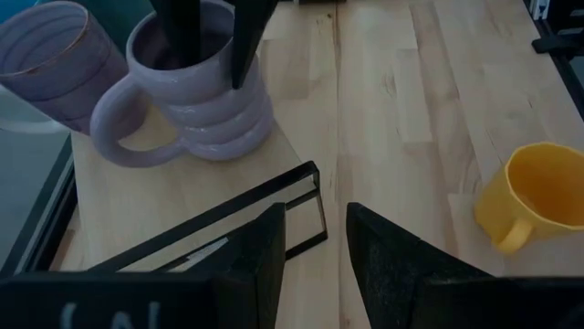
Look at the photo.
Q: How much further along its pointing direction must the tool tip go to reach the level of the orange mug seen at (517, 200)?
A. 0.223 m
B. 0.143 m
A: B.
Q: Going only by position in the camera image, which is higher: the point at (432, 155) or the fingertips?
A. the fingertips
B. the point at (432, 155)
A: B.
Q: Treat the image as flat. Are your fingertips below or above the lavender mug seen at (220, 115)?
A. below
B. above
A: A.
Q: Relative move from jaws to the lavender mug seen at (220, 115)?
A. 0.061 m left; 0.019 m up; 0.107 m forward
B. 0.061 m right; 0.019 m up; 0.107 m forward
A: A.
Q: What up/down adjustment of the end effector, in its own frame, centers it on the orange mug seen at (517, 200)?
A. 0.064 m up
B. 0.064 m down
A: B.
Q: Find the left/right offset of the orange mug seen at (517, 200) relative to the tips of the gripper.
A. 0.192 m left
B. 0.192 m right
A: B.
